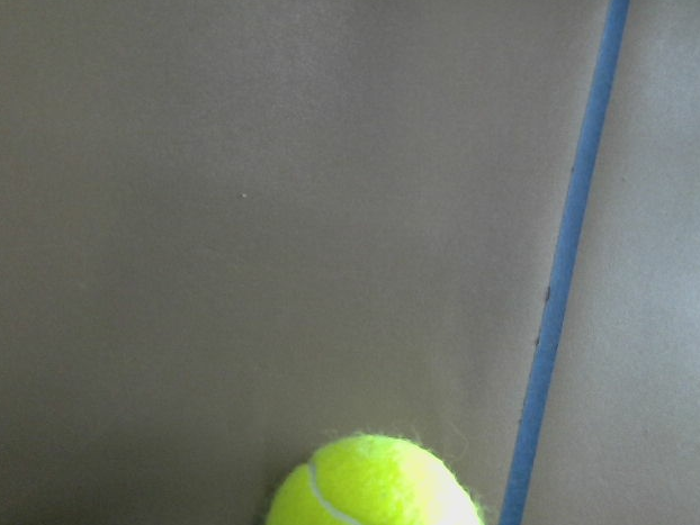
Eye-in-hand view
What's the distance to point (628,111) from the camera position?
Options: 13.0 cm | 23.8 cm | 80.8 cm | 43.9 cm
23.8 cm
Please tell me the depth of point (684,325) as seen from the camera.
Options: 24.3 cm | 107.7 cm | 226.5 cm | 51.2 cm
24.3 cm
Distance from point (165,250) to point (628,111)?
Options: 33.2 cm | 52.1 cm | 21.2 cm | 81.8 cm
21.2 cm
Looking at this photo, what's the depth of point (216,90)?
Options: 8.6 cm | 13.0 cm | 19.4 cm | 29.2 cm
19.4 cm
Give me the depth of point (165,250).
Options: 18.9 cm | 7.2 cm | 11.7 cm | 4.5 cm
18.9 cm
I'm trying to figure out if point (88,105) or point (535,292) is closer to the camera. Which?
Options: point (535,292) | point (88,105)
point (88,105)
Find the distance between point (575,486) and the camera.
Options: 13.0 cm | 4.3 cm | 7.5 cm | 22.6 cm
22.6 cm
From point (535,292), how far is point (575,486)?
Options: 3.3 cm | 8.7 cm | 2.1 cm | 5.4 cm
8.7 cm
